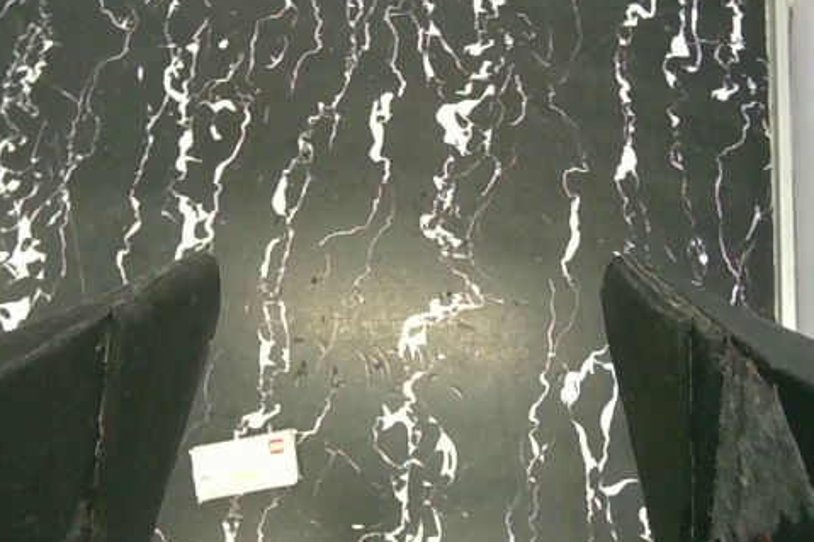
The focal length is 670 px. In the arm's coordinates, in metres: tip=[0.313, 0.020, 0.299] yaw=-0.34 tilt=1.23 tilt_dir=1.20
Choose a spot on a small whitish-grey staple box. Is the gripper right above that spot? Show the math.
Small whitish-grey staple box: pixel (255, 462)
Going straight down, the gripper lands at: (390, 372)
Error right in the picture ≈ -0.075 m
Error up in the picture ≈ -0.051 m
Picture right, in the arm's axes = (cos(yaw), sin(yaw)) = (cos(-0.34), sin(-0.34)) = (0.943, -0.333)
Picture up, in the arm's axes = (-sin(yaw), cos(yaw)) = (0.333, 0.943)
Move = error right · picture right + error up · picture up = -0.075 · (0.943, -0.333) + (-0.051) · (0.333, 0.943) = (-0.088, -0.023) m
Goal = tip + move = (0.313, 0.020) + (-0.088, -0.023) = (0.225, -0.003) m
Length of the move = √((-0.088)² + (-0.023)²) = 0.091 m
Lined up (within 0.02 m)? 0.091 ≥ 0.02, so no
